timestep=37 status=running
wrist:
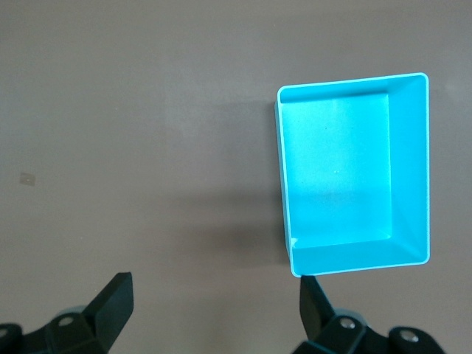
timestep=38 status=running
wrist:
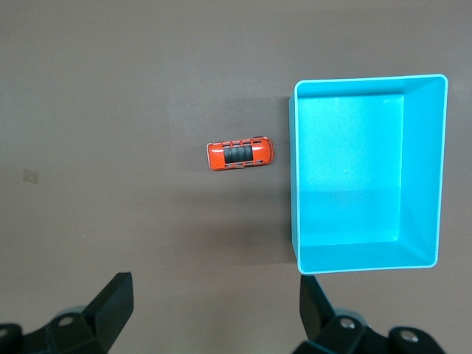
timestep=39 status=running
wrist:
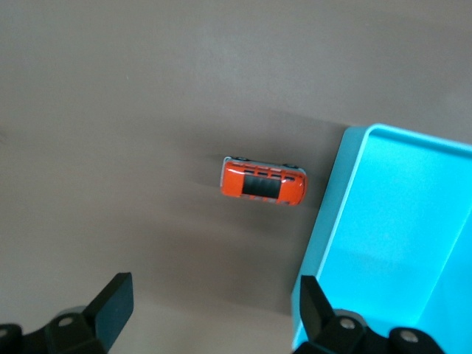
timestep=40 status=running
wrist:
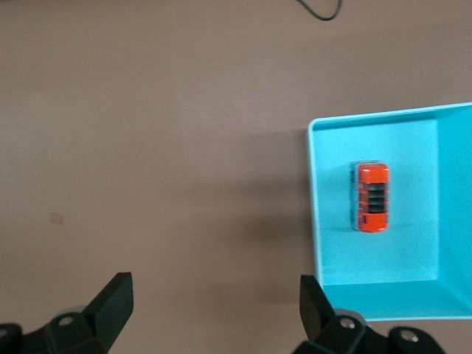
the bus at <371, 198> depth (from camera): 46 centimetres
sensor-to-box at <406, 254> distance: 52 centimetres
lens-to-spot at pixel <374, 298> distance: 49 centimetres
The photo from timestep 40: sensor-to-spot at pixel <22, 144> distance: 56 centimetres
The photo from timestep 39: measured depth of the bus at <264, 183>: 37 centimetres
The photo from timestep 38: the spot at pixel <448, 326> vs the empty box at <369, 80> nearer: The empty box at <369, 80>
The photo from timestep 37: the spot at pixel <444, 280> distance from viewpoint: 60 centimetres
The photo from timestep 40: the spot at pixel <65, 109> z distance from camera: 55 centimetres
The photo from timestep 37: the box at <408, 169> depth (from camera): 51 centimetres
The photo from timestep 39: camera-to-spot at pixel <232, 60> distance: 39 centimetres
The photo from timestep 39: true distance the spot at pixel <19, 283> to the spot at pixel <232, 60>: 53 centimetres
